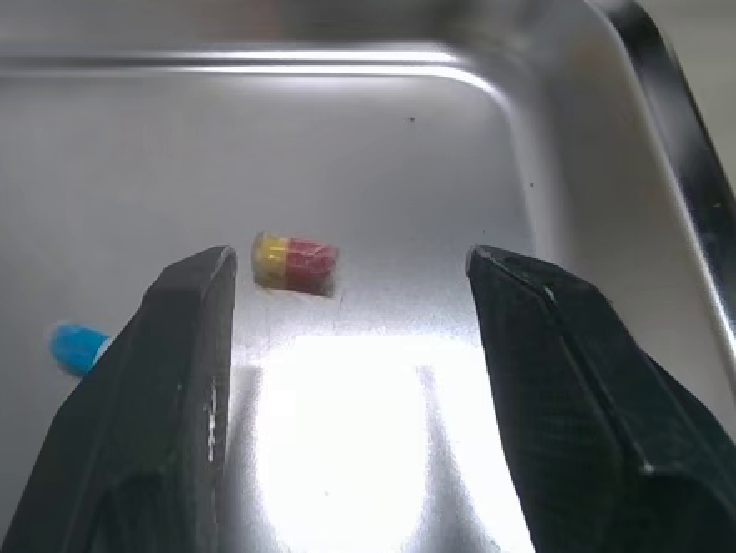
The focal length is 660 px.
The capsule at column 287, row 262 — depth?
130 millimetres
